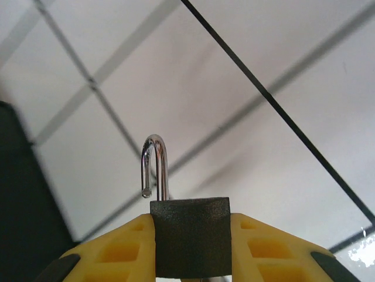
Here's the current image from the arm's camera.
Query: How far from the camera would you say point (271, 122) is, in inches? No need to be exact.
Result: 6
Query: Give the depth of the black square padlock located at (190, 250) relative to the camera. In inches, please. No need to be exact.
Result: 3
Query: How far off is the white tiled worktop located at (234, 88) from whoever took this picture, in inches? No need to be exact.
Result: 6
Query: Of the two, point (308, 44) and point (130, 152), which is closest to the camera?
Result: point (308, 44)
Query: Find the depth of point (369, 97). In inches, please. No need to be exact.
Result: 5
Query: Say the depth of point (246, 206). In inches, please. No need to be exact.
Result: 6
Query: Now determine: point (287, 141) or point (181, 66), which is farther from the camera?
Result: point (181, 66)
